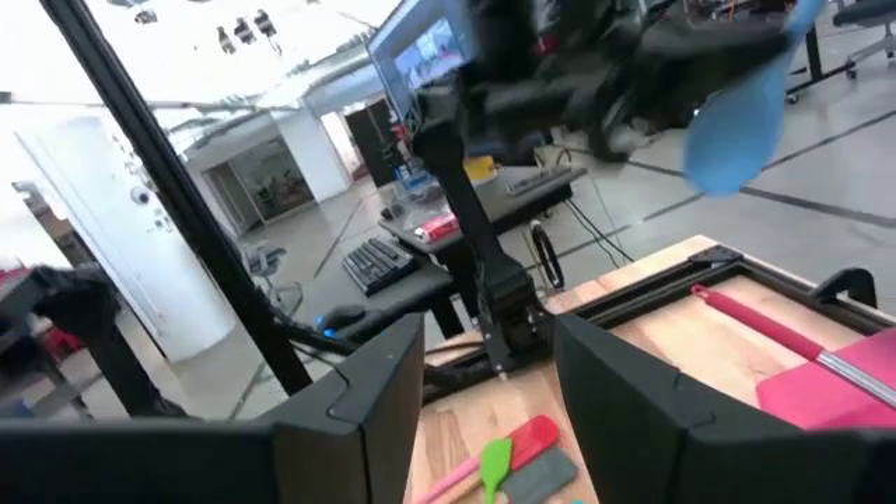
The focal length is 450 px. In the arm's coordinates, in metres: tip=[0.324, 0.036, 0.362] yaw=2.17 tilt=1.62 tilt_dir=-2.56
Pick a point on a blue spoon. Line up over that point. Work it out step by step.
Blue spoon: at (732, 139)
Spot straight below the gripper: below the picture
Error right in the picture: about 0.182 m
Error up in the picture: about 0.222 m
Picture right, in the arm's axes = (cos(yaw), sin(yaw)) = (cos(2.17), sin(2.17)) = (-0.564, 0.826)
Picture up, in the arm's axes = (-sin(yaw), cos(yaw)) = (-0.826, -0.564)
Move = error right * picture right + error up * picture up = 0.182 * (-0.564, 0.826) + 0.222 * (-0.826, -0.564) = (-0.286, 0.025) m
New position = tip + move = (0.324, 0.036) + (-0.286, 0.025) = (0.038, 0.061) m
Distance to move = sqrt((-0.286)^2 + 0.025^2) = 0.287 m
Lined up before the move (within 0.02 m)? 0.287 >= 0.02, so no
